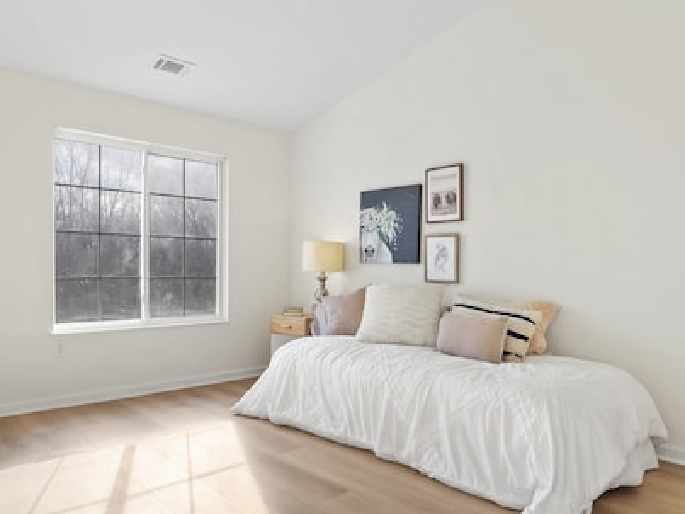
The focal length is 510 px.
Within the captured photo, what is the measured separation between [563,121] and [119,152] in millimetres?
3386

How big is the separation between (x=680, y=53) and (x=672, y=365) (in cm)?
174

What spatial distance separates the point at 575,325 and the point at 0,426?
12.5 feet

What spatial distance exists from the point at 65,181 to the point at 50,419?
1.80 meters

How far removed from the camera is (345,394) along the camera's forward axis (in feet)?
10.4

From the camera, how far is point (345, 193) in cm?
483

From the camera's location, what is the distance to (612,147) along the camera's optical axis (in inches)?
130

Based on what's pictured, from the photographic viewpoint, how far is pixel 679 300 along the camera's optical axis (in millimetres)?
3065

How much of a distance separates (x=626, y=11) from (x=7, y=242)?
429 centimetres

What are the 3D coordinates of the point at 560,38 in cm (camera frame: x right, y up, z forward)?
(139, 141, 352)

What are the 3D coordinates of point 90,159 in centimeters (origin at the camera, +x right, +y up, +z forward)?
(-206, 80, 404)

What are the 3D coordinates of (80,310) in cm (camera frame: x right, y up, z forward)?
(-210, -43, 394)

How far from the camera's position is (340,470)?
8.99 ft

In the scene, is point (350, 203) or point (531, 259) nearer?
point (531, 259)

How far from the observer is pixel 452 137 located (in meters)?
4.06

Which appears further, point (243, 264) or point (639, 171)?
point (243, 264)

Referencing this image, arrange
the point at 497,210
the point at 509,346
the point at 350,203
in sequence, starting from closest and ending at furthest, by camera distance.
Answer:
the point at 509,346 < the point at 497,210 < the point at 350,203

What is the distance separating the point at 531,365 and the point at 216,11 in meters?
2.91

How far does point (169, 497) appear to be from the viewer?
2.31 m

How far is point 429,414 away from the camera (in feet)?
9.11

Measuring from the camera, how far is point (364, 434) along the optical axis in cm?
303

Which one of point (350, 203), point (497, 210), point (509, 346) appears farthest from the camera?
point (350, 203)

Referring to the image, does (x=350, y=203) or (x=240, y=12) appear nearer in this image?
(x=240, y=12)
